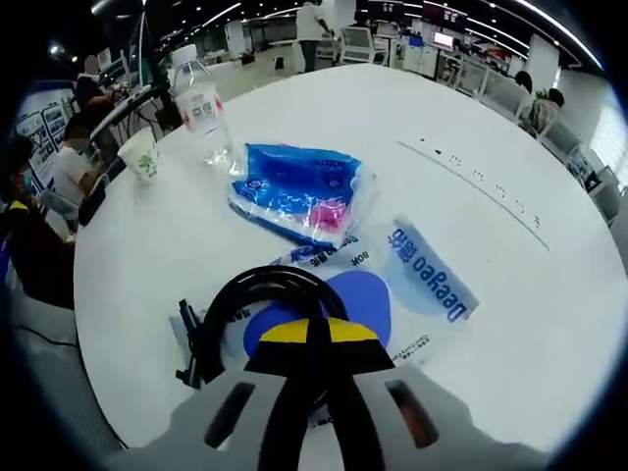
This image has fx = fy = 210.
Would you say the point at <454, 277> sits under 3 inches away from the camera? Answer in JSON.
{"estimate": false}
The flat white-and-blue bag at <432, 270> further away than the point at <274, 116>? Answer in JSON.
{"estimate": false}
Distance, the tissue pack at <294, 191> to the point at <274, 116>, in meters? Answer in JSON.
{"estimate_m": 0.237}
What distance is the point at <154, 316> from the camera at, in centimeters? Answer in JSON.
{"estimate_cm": 14.2}
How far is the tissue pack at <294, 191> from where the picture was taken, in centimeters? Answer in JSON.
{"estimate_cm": 19.5}
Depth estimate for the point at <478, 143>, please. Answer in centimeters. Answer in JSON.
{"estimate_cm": 28.3}
